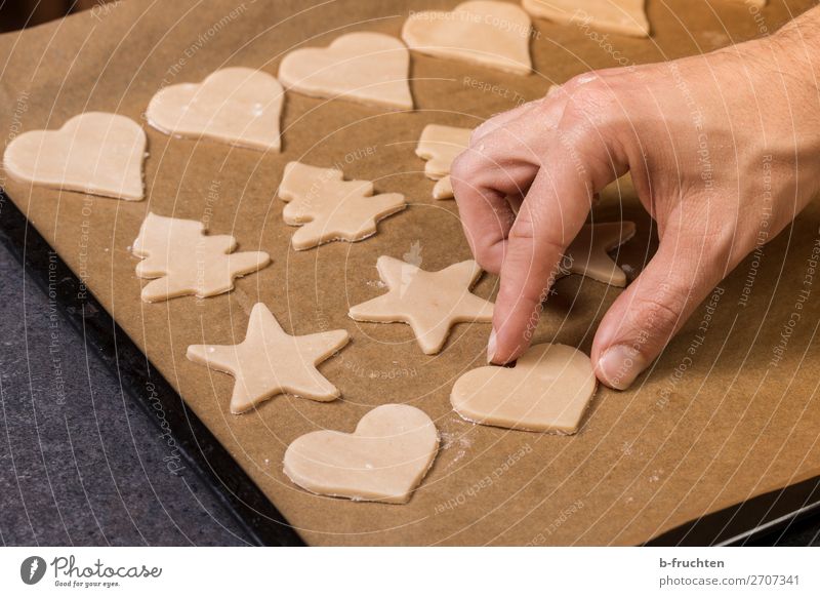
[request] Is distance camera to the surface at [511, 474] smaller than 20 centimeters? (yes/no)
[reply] no
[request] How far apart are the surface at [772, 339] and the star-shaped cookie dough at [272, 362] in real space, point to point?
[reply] about 18.6 centimeters
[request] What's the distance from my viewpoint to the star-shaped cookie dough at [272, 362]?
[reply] about 53.1 centimeters
